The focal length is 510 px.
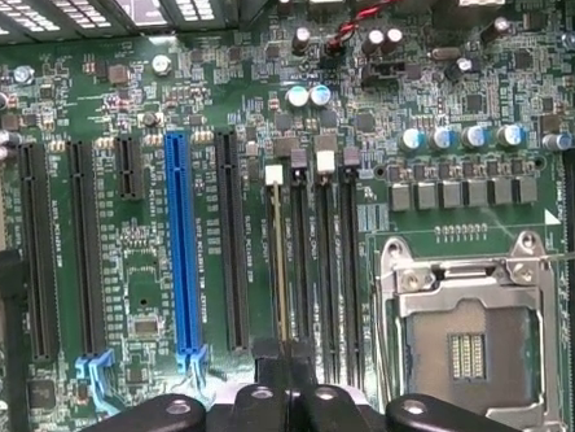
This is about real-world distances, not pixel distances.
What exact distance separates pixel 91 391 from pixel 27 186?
9.3cm

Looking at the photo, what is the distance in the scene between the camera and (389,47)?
0.208 m

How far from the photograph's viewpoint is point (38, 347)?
20.8cm

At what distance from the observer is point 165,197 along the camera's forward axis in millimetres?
215

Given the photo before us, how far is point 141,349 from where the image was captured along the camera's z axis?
0.219m

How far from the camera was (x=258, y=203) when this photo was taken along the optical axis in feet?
0.711

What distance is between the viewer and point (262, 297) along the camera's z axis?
0.721 ft

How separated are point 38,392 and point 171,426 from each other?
15.8cm

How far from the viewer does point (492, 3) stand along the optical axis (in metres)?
0.186

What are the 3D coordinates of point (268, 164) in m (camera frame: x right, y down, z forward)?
(-0.008, -0.022, 0.215)

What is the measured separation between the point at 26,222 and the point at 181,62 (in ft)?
0.305

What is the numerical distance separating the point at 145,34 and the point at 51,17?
0.134ft

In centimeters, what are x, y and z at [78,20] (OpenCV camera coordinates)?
(-8.0, -7.4, 18.6)

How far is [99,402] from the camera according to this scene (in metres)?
0.204

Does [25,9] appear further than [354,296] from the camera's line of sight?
No

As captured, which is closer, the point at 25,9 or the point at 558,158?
the point at 25,9

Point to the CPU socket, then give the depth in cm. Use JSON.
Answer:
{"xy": [465, 350], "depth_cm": 22.3}

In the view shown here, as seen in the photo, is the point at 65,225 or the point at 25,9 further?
the point at 65,225
